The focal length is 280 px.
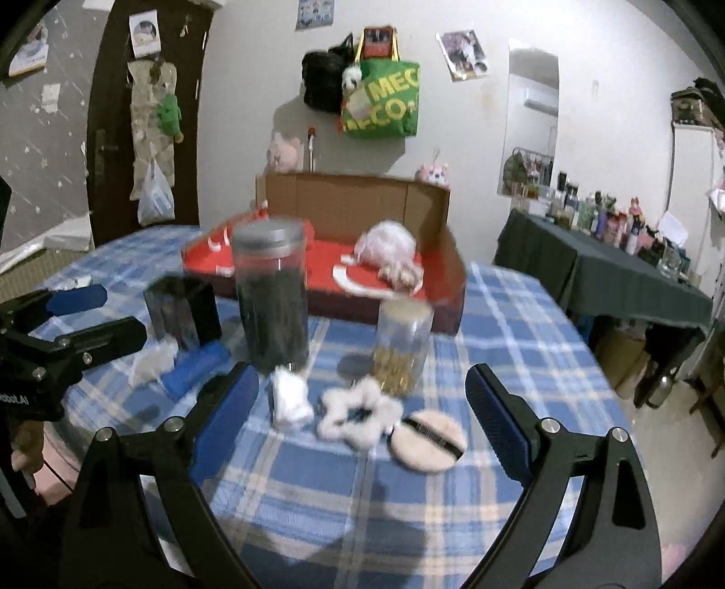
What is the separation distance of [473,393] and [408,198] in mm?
438

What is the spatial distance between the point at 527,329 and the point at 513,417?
297 mm

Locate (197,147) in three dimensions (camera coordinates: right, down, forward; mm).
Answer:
(-1029, -892, 1384)

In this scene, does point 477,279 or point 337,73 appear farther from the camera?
point 337,73

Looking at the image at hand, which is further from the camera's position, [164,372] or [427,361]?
[427,361]

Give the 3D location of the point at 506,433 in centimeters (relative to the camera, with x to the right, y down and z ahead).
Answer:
(4.5, 4.5, 7.0)

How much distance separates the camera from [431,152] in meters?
1.198

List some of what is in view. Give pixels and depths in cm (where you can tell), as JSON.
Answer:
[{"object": "open red-lined cardboard box", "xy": [453, 281]}, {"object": "fluffy white scrunchie", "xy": [358, 415], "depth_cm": 19.6}, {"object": "table", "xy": [498, 317], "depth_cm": 33.9}, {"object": "pale pink pompom", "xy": [386, 246], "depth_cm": 42.1}, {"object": "round beige powder puff", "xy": [427, 442], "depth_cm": 16.7}, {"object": "smaller clear jar", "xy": [400, 348]}]

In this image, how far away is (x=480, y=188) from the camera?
1225 mm

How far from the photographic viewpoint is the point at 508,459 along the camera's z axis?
0.065 metres

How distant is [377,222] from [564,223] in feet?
3.310

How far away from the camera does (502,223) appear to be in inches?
50.10

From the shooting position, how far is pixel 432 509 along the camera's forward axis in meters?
0.130

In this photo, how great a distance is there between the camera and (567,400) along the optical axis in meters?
0.203

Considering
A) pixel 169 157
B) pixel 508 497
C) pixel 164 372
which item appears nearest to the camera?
pixel 508 497

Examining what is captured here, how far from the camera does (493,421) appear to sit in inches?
3.14

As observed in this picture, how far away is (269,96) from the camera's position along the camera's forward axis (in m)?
1.192

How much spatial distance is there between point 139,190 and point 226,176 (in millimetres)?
560
